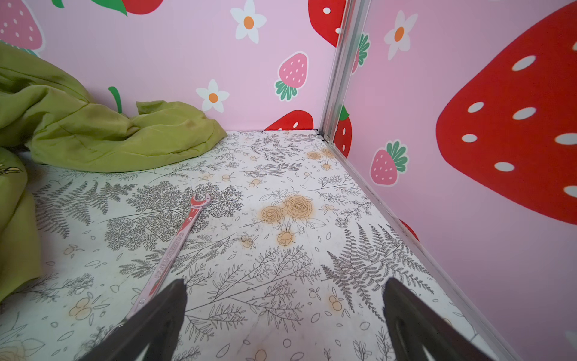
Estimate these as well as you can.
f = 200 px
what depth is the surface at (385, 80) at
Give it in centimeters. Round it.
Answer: Around 36 cm.
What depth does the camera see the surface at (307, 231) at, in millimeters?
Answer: 256 mm from the camera.
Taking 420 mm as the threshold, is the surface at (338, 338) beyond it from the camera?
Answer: no
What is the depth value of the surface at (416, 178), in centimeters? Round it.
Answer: I'd estimate 31 cm.
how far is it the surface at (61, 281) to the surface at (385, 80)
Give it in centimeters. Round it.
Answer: That's roughly 48 cm.
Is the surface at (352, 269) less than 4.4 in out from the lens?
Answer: no
